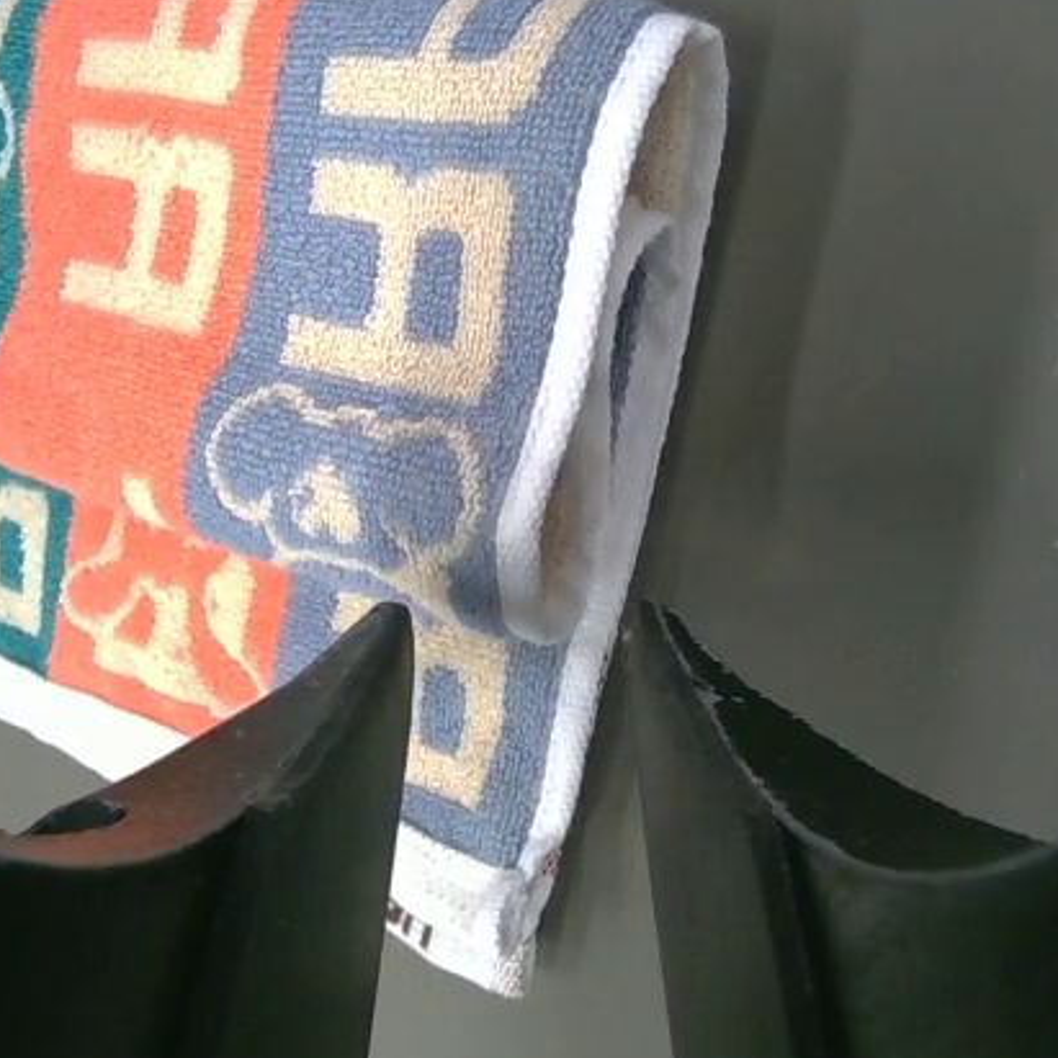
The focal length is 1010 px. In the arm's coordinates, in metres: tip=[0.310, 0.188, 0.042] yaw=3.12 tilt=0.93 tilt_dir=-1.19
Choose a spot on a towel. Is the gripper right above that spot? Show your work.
Towel: pixel (189, 312)
Spot straight below the gripper: (535, 619)
Error right in the picture ~ -0.066 m
Error up in the picture ~ 0.049 m
Picture right, in the arm's axes = (cos(yaw), sin(yaw)) = (cos(3.12), sin(3.12)) = (-1.000, 0.022)
Picture up, in the arm's axes = (-sin(yaw), cos(yaw)) = (-0.022, -1.000)
Move = error right * picture right + error up * picture up = -0.066 * (-1.000, 0.022) + 0.049 * (-0.022, -1.000) = (0.065, -0.050) m
New position = tip + move = (0.310, 0.188) + (0.065, -0.050) = (0.375, 0.138) m
Length of the move = sqrt(0.065**2 + (-0.050)**2) = 0.082 m
Lined up (within 0.02 m)? 0.082 >= 0.02, so no
